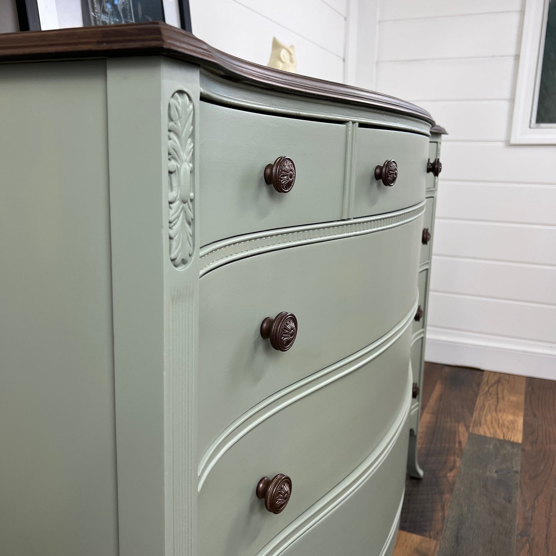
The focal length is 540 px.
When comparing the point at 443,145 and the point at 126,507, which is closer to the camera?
the point at 126,507

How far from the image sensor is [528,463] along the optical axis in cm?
181

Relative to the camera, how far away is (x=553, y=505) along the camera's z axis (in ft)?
5.20

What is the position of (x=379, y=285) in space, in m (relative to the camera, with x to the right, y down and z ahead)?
(0.18, 0.01, 0.95)

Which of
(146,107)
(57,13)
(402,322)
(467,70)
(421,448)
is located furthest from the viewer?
(467,70)

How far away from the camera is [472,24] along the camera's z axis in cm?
239

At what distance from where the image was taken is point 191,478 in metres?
0.52

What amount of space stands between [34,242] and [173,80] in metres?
0.20

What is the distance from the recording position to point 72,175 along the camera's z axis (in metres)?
0.47

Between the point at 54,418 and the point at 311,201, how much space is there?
15.6 inches

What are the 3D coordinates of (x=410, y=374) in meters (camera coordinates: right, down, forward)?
(0.35, 0.25, 1.41)

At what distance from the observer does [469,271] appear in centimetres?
261

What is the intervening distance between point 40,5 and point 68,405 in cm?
67

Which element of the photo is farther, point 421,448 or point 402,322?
point 421,448

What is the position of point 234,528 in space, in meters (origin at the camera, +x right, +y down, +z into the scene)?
(-0.05, 0.30, 0.65)

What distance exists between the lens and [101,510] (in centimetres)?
53

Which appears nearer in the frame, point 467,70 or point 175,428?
point 175,428

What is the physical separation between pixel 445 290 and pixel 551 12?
1.31 meters

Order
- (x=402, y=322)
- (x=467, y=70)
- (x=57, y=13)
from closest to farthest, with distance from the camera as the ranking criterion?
(x=57, y=13)
(x=402, y=322)
(x=467, y=70)

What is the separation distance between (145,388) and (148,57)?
0.27m

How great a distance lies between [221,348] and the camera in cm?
58

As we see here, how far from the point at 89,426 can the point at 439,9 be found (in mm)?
2526

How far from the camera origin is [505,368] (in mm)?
2600
